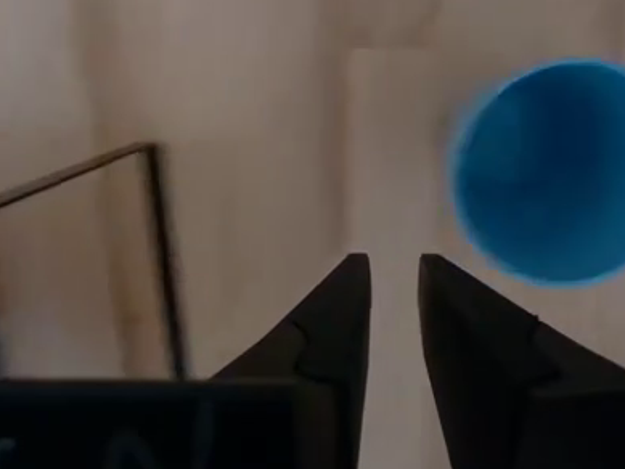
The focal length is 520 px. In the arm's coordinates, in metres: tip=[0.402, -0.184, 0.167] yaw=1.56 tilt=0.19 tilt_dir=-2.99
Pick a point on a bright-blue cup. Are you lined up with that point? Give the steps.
Bright-blue cup: pixel (571, 163)
Spot straight below the gripper: (377, 173)
Error right in the image ≈ 0.094 m
Error up in the image ≈ 0.008 m
Image right, in the arm's axes = (cos(yaw), sin(yaw)) = (cos(1.56), sin(1.56)) = (0.011, 1.000)
Image up, in the arm's axes = (-sin(yaw), cos(yaw)) = (-1.000, 0.011)
Move = error right × image right + error up × image up = 0.094 × (0.011, 1.000) + 0.008 × (-1.000, 0.011) = (-0.007, 0.094) m
Goal = tip + move = (0.402, -0.184) + (-0.007, 0.094) = (0.395, -0.090) m
Distance to move = √((-0.007)² + 0.094²) = 0.094 m
Lined up (within 0.02 m)? 0.094 ≥ 0.02, so no
